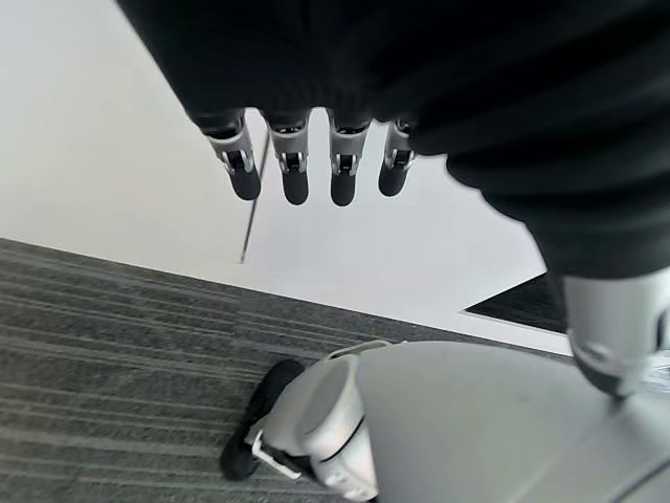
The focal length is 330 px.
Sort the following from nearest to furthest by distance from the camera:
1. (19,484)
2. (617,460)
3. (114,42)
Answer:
(617,460) < (114,42) < (19,484)

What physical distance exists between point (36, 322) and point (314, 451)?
1.584 ft

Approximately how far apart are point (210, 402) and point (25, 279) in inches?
13.31

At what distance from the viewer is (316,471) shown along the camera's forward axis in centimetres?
27.2

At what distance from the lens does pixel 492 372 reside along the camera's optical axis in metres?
0.115

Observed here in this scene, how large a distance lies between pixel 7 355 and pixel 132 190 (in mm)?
316

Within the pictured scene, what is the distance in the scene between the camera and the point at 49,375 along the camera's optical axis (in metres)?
0.458

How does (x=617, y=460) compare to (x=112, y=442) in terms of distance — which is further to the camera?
(x=112, y=442)

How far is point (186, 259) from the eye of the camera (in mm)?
524

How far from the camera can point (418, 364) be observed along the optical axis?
0.452 feet

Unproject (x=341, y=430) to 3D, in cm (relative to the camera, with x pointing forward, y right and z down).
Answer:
(25.6, 0.0, 12.6)

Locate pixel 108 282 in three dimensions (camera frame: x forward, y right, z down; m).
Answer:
(0.531, -0.378, 0.020)

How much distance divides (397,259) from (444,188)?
0.155 m

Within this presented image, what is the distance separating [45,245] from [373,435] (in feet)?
2.072

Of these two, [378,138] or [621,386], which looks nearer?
[621,386]

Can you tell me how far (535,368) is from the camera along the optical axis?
0.110 metres

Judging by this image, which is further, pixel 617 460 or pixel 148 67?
pixel 148 67

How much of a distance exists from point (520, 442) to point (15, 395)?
613 mm

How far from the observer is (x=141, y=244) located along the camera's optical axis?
19.40 inches

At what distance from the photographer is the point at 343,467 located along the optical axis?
0.842 ft

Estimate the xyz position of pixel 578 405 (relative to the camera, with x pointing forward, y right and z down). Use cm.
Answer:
(9.3, 6.8, 3.9)

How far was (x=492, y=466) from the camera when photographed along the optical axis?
0.091 metres

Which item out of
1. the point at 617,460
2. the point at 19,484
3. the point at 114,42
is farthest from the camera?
the point at 19,484
